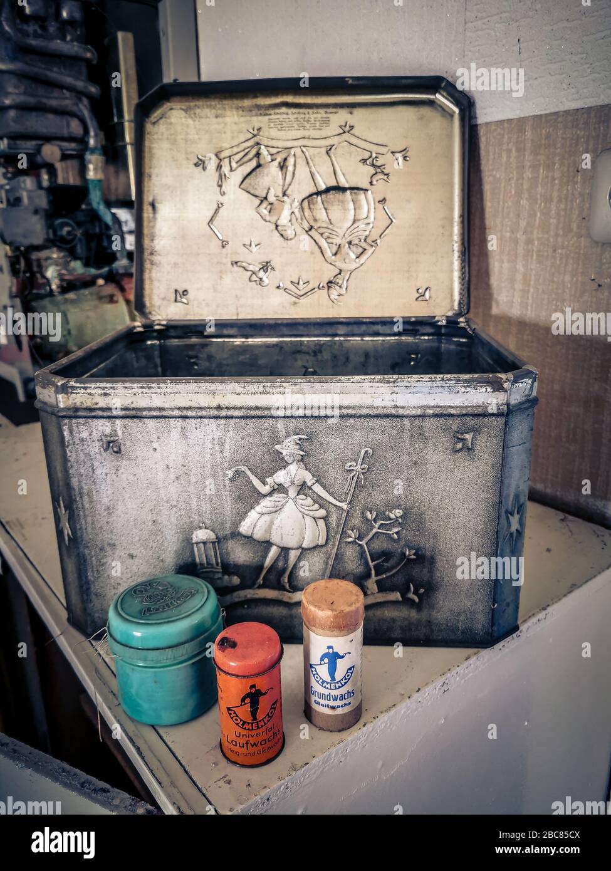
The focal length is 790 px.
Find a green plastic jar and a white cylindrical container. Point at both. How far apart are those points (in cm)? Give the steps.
Green plastic jar: pixel (165, 648), depth ≈ 41.0 cm
White cylindrical container: pixel (333, 653), depth ≈ 40.3 cm
Offset across the image ≈ 8.7 cm
Depth offset = 41.0 − 40.3 = 0.7 cm
Distance = √(offset across the image² + depth offset²) = √(8.7² + 0.7²) = 8.7 cm
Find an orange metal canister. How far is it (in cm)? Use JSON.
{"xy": [249, 692], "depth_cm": 38.7}
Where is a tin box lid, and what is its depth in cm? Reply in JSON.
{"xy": [303, 200], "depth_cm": 61.0}
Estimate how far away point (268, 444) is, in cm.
43.3
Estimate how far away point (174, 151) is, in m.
0.61
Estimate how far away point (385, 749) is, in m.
0.43
